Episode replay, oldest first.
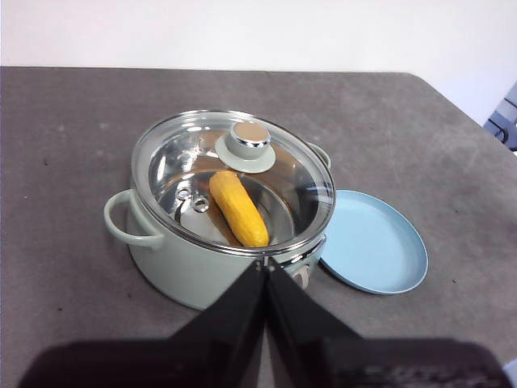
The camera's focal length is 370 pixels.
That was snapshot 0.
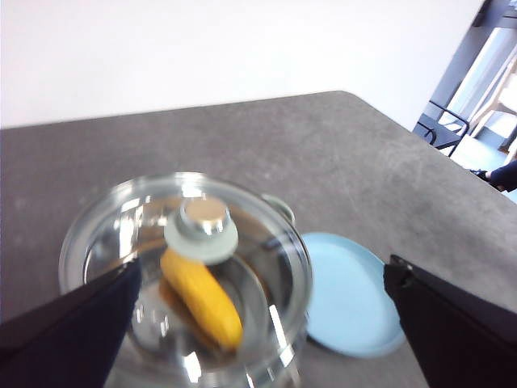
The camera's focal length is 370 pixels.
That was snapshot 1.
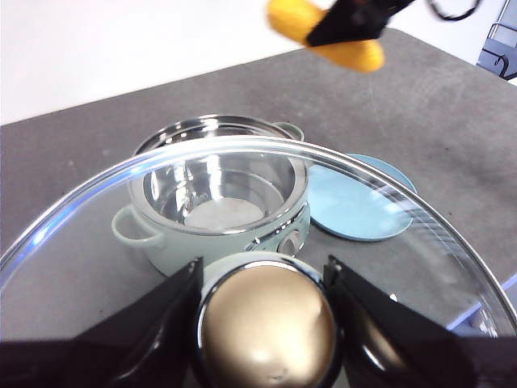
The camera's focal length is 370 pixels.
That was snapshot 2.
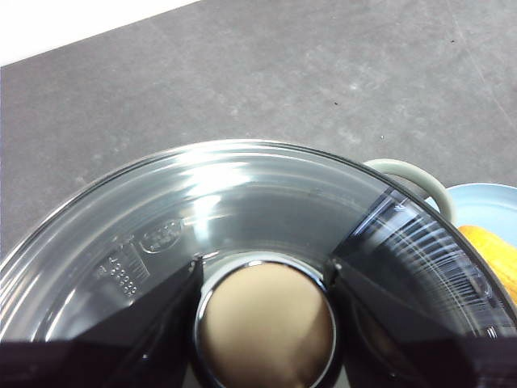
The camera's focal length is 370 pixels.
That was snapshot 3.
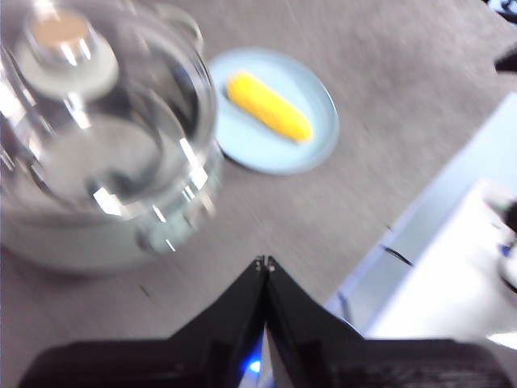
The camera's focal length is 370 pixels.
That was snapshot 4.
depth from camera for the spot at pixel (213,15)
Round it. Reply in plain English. Estimated at 60 cm.
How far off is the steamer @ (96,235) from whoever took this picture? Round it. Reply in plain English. Looks like 30 cm.
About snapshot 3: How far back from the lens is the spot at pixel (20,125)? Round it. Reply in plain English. Maybe 42 cm.
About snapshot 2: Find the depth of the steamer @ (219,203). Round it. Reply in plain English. Estimated at 56 cm.
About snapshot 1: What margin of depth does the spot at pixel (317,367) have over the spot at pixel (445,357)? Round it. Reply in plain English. 36 cm.
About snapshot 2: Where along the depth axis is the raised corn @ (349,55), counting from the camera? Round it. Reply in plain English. It's about 37 cm away.
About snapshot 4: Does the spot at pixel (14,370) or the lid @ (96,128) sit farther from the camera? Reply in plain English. It's the lid @ (96,128).
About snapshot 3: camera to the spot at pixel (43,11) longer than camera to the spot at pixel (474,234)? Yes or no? Yes
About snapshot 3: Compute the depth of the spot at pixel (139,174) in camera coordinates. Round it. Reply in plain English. Close to 18 cm.
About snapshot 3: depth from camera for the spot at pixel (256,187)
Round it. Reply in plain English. It's about 19 cm away.
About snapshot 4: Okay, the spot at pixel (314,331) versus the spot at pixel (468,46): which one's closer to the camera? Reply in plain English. The spot at pixel (314,331), by the look of it.
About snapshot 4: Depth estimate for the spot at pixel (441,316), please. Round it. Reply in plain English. Its depth is about 47 cm.
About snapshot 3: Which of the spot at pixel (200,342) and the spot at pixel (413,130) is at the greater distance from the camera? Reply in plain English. The spot at pixel (413,130), it's more distant.
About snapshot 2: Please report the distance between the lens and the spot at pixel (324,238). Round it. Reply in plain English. The depth is 58 cm.
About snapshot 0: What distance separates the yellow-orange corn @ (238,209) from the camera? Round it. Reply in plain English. Somewhere near 45 cm.
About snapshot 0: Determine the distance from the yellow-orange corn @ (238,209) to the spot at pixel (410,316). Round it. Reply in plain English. I'd say 29 cm.
